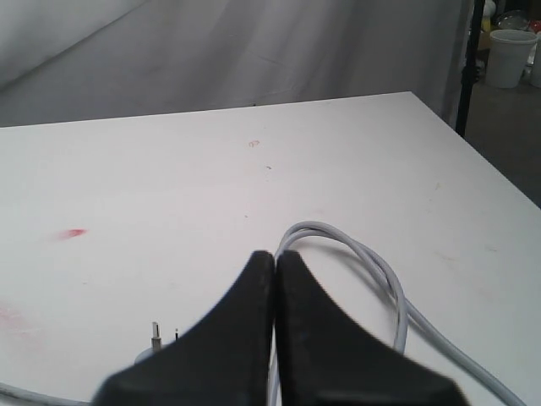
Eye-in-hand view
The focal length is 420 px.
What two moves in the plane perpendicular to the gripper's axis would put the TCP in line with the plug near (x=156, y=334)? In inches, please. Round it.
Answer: left: 3 inches; down: 5 inches
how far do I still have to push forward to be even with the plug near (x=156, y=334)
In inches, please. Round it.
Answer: approx. 5 inches
